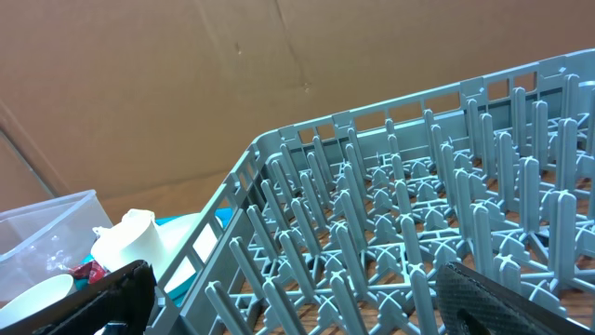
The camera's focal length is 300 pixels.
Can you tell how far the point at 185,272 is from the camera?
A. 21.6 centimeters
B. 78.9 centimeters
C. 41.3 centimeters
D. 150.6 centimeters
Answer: C
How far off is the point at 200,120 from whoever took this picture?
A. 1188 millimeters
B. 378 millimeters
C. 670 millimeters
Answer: C
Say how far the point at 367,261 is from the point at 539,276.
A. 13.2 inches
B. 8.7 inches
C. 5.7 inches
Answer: C
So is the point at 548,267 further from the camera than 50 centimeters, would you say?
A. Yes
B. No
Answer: B
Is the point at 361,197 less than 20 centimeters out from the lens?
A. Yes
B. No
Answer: B
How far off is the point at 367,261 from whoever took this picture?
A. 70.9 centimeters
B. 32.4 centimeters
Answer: B
